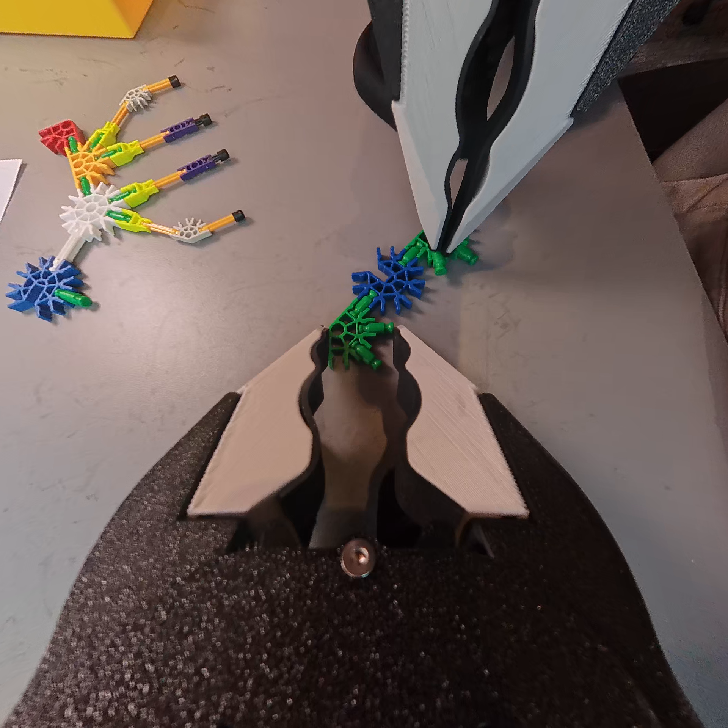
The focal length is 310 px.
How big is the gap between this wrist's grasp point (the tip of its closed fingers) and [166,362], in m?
0.103

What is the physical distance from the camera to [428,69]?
96 mm

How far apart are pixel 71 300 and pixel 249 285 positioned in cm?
9.5

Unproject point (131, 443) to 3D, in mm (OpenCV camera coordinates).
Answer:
(-112, 38, 147)

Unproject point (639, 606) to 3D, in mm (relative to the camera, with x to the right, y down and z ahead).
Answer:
(45, 40, 50)

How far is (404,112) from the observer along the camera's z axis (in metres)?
0.106

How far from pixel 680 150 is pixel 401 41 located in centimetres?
20.4

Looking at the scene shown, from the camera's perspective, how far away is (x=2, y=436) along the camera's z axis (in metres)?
0.151

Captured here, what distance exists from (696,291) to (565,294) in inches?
2.44

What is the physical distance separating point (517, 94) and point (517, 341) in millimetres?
95

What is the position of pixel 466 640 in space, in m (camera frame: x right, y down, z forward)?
(0.014, 0.039, 0.043)

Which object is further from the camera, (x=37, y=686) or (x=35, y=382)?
(x=35, y=382)

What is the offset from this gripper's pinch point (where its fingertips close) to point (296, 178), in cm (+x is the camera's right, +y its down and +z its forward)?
(-4.1, -9.9, 3.4)

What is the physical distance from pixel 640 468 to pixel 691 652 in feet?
0.212

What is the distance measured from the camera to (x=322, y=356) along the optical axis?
0.125 meters

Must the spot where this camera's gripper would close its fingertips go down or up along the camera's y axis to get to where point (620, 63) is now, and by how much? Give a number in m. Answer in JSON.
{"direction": "up", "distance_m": 0.075}

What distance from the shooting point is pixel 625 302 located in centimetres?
15.3

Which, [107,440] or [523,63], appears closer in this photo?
[523,63]

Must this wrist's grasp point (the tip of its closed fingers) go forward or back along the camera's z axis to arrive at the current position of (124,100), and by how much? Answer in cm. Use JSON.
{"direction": "forward", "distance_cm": 5.3}

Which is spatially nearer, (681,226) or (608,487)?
(608,487)

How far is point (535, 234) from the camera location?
166mm

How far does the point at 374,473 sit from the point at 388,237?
125mm

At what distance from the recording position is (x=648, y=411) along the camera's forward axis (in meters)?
0.138

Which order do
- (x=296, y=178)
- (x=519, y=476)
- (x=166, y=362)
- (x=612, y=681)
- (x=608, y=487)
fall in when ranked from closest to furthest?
(x=612, y=681)
(x=519, y=476)
(x=608, y=487)
(x=166, y=362)
(x=296, y=178)

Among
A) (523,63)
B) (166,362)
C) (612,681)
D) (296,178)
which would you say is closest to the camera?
(612,681)

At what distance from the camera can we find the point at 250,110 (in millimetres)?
204

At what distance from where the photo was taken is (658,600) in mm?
118
